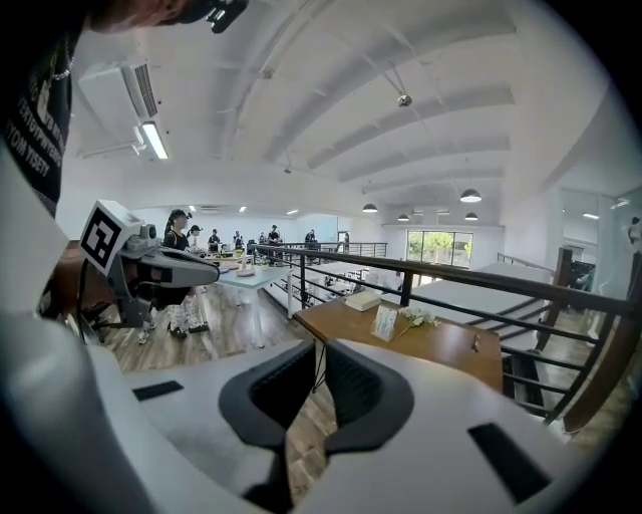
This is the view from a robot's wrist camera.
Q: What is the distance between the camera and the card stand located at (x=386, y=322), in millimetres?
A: roughly 621 mm
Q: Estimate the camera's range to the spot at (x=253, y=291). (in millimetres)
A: roughly 1380 mm
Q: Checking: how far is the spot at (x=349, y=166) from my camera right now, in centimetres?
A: roughly 447.9 cm
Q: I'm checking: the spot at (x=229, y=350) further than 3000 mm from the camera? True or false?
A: false
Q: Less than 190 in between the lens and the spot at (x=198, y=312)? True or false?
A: true
